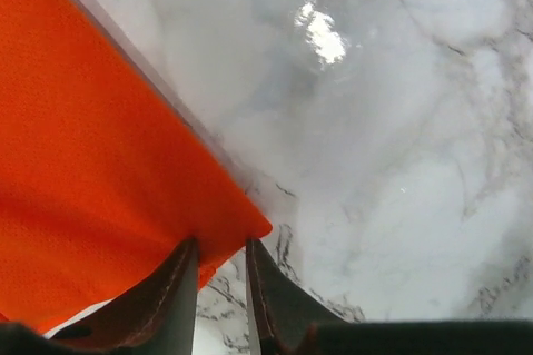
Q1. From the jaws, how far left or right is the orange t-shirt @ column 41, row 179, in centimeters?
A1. It comes to 5.6 cm to the left.

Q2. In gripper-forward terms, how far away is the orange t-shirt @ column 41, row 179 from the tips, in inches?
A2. That'd be 0.4 in.

